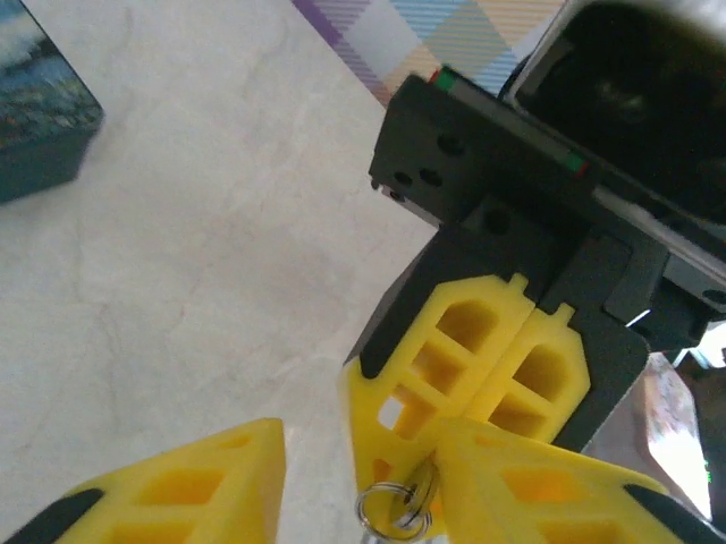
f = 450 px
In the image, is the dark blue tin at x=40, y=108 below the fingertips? No.
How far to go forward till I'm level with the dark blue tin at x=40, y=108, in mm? 209 millimeters.
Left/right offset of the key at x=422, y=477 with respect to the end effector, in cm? 1.3 centimeters right.
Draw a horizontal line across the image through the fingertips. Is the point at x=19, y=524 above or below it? Below.
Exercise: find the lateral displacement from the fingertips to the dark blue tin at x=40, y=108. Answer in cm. 18.7 centimeters left.
